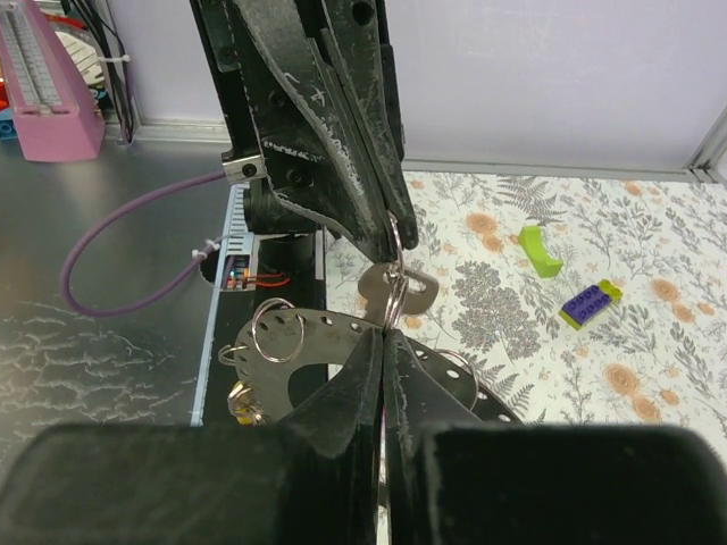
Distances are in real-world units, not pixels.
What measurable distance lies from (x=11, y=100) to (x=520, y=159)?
789 mm

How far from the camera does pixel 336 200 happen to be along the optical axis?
0.565 feet

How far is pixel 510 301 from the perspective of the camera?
61.3 centimetres

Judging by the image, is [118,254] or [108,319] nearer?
[108,319]

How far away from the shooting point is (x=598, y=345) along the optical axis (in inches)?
22.77

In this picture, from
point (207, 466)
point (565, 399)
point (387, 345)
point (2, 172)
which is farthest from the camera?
point (2, 172)

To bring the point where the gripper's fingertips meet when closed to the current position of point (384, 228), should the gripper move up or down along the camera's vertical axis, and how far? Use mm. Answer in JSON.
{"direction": "up", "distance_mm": 33}

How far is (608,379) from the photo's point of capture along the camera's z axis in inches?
21.52

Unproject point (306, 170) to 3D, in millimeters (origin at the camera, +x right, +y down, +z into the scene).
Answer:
(-22, -40, 194)

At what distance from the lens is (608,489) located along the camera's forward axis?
30mm

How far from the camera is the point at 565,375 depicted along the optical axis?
1.794 feet

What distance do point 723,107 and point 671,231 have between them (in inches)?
11.59

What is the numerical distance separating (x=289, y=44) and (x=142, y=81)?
0.707 m

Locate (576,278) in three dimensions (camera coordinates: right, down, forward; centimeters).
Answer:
(28.8, 0.8, 64.9)

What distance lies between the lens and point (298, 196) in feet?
0.637

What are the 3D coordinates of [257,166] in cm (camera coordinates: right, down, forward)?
(-4.4, -4.5, 21.0)

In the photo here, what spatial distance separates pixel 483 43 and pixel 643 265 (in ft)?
1.327

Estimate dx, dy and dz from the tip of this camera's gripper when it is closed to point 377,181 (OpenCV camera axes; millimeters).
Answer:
(-2, -48, 1)

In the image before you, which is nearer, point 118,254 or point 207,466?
point 207,466

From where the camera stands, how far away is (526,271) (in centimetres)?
65.0

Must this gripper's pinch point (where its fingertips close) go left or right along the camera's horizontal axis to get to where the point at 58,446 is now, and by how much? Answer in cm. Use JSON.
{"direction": "left", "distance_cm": 2.7}

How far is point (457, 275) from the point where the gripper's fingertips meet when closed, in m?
0.500

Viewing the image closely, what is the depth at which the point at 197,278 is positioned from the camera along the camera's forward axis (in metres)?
0.593

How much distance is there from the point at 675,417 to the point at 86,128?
2.753 ft

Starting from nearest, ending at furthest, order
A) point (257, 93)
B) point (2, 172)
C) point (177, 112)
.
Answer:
point (257, 93), point (2, 172), point (177, 112)

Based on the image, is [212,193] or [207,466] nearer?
[207,466]
